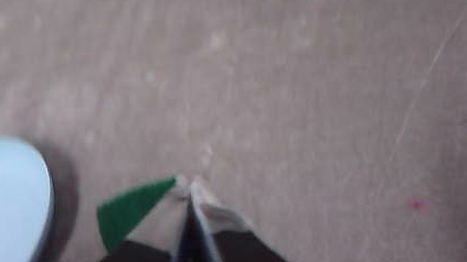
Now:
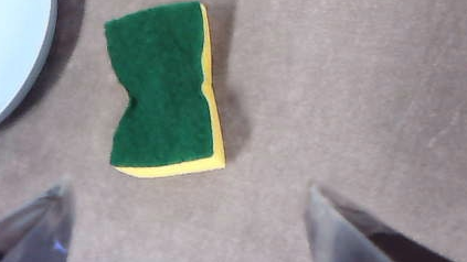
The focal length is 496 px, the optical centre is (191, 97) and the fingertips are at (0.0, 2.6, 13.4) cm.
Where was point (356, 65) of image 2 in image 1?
[313, 215]
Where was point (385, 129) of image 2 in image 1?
out of view
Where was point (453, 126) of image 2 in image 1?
[403, 250]
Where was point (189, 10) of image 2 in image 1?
[168, 183]
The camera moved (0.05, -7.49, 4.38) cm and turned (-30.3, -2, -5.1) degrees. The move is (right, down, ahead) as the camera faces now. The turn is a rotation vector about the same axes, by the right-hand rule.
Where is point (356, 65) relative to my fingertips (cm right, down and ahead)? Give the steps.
In image 1: (313, 215)
Lens distortion: small
Without the rotation = (313, 215) rotated by (30.3, 2, 5.1) degrees = (334, -42)
Parallax in y = -42 − 65 = -107 px
Pixels from centre = -42 − 97 = -139 px
Depth = (focal length × move down − pixels from centre × move ahead) ÷ parallax = (496 × (-7.49) − (-139) × 4.38) ÷ (-107) = (-3715.04 − (-608.82)) ÷ (-107) = -3106.22 ÷ (-107) = 29.0 cm
Right of the camera = (x − centre x) × depth ÷ focal length = (356 − 191) × 29.0 ÷ 496 = 9.6 cm
Down from the camera = (y − centre y) × depth ÷ focal length = (65 − 97) × 29.0 ÷ 496 = -1.9 cm
Offset = (right, down, depth) − fingertips = (9.6, -1.9, 29.0) − (0.0, 2.6, 13.4) = (9.6, -4.5, 15.6) cm
Would closing now pinch that exact spot? no
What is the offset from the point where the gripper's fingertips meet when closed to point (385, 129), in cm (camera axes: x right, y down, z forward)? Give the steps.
In image 1: out of view, so can't triangulate
Depth ≈ 27.6 cm
Right of the camera = (x − centre x) × depth ÷ focal length = (385 − 191) × 27.6 ÷ 496 = 10.8 cm
Down from the camera = (y − centre y) × depth ÷ focal length = (129 − 97) × 27.6 ÷ 496 = 1.8 cm
Offset = (right, down, depth) − fingertips = (10.8, 1.8, 27.6) − (0.0, 2.6, 13.4) = (10.8, -0.8, 14.2) cm
Would closing now pinch that exact spot? no
